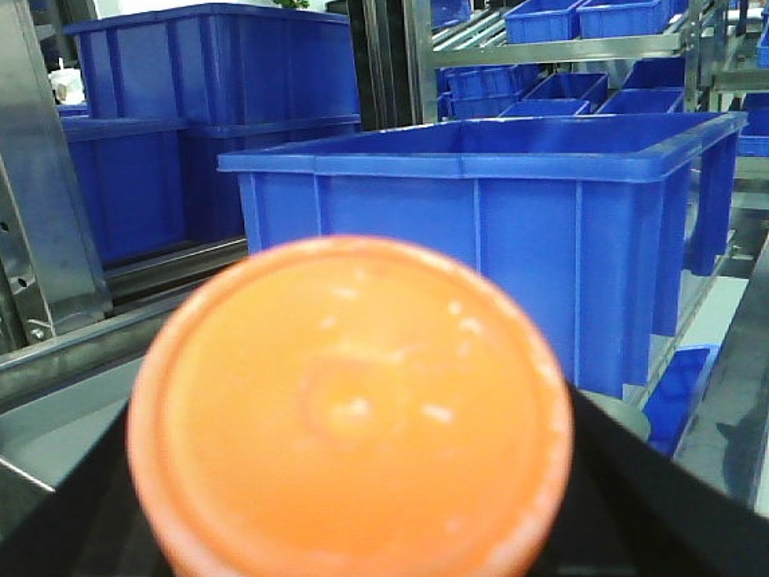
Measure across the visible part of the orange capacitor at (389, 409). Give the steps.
True size: about 5.6 cm
Endpoints: (130, 409), (571, 409)
Size in pixels = 571 - 130 = 441 px
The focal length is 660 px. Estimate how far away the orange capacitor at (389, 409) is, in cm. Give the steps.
Distance = focal length * true size / size in pixels = 660 * 5.6 / 441 = 8.4 cm
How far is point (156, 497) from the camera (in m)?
0.076
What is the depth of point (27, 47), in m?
0.576
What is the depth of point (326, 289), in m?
0.092
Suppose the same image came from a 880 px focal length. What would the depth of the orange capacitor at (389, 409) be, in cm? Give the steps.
Distance = focal length * true size / size in pixels = 880 * 5.6 / 441 = 11.2 cm
